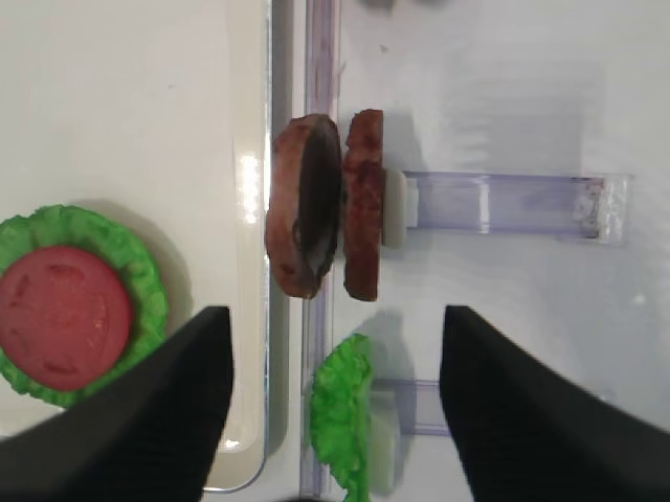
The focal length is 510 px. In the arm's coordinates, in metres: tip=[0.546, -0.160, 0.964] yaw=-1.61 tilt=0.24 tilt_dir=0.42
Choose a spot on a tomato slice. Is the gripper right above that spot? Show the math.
Tomato slice: at (66, 307)
Where the gripper would land: (358, 261)
Gap right in the picture ≈ -0.165 m
Gap up in the picture ≈ -0.044 m
Picture right, in the arm's axes = (cos(yaw), sin(yaw)) = (cos(-1.61), sin(-1.61)) = (-0.039, -0.999)
Picture up, in the arm's axes = (-sin(yaw), cos(yaw)) = (0.999, -0.039)
Move = gap right × picture right + gap up × picture up = -0.165 × (-0.039, -0.999) + (-0.044) × (0.999, -0.039) = (-0.038, 0.167) m
Target = tip + move = (0.546, -0.160) + (-0.038, 0.167) = (0.508, 0.007) m
Distance to move = √((-0.038)² + 0.167²) = 0.171 m
Lined up (within 0.02 m)? 0.171 ≥ 0.02, so no
